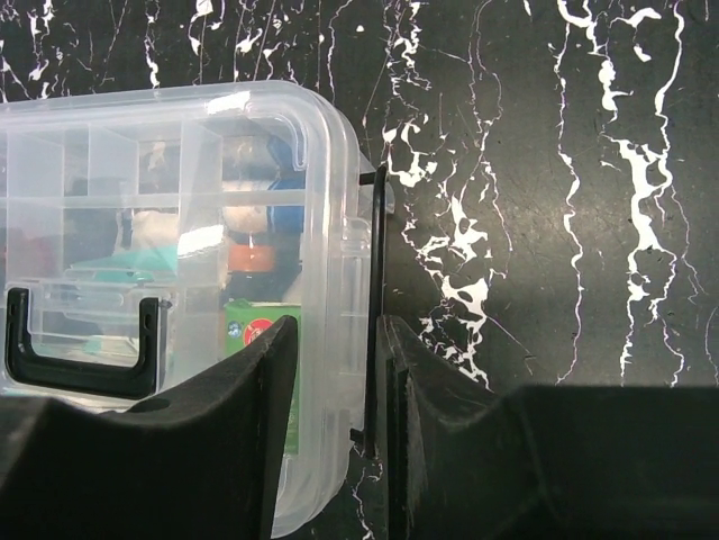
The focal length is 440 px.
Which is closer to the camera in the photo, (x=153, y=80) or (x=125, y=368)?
(x=125, y=368)

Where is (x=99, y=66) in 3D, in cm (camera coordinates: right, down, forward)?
(-20.3, -16.1, 33.9)

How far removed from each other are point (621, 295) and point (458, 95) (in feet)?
0.49

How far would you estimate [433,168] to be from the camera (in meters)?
0.27

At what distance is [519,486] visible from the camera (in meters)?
0.04

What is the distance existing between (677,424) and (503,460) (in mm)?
18

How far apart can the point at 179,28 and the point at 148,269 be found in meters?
0.23

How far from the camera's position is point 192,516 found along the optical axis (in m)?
0.06

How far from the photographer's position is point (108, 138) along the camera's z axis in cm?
18.0

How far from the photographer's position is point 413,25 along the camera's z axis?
0.28 m

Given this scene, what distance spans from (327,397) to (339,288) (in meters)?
0.04

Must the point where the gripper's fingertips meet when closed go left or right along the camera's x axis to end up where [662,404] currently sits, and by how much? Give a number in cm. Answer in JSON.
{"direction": "right", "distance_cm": 3.1}

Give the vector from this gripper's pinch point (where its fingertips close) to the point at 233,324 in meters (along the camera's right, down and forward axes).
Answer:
(-0.040, 0.002, 0.016)

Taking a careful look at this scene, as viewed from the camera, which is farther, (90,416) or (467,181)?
(467,181)

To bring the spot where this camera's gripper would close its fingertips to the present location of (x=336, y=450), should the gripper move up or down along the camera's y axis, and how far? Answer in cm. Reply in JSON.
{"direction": "down", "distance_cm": 4.8}

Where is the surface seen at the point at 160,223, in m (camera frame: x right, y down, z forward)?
(-0.080, -0.020, 0.175)

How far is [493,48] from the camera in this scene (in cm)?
26.4

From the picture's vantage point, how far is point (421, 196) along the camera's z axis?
0.28 metres

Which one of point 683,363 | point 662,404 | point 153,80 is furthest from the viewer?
point 153,80

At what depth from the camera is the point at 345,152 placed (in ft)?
0.52

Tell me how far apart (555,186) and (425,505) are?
227mm

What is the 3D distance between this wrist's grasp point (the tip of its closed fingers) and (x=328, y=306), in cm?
1.0

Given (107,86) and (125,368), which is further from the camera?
(107,86)

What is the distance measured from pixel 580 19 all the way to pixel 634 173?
0.309 feet

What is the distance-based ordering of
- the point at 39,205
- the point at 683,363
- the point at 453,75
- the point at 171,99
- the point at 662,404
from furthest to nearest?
the point at 453,75 → the point at 683,363 → the point at 39,205 → the point at 171,99 → the point at 662,404

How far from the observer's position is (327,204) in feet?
0.52

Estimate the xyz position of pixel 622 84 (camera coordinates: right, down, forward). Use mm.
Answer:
(148, -106, 246)
